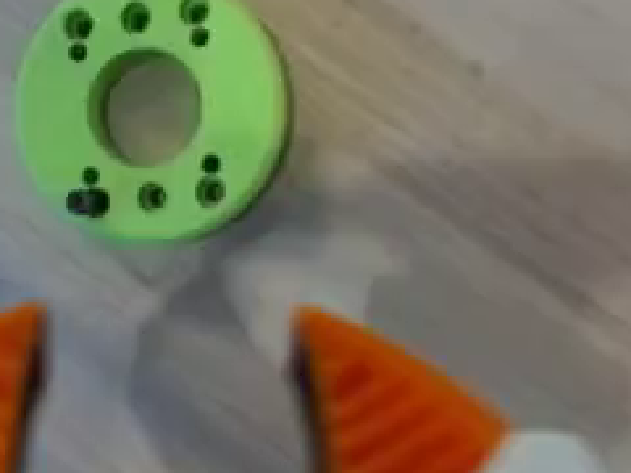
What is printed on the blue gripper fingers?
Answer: The gripper fingers are orange, not blue, and no printing can be seen on them.
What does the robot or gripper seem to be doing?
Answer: Possibly reaching to pick up a ring-shaped part
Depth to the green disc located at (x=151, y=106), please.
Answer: It's roughly 12.8 inches from the lens.
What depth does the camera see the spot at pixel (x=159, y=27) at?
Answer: Depth: 12.1 inches.
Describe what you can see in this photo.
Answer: A bright green ring-shaped part with a large round opening and several small holes lies on a greyish wood-grain surface. Two blurry orange gripper fingers reach in from the bottom of the photo, one at the left edge and one nearer the middle. Soft shadows fall across the surface.
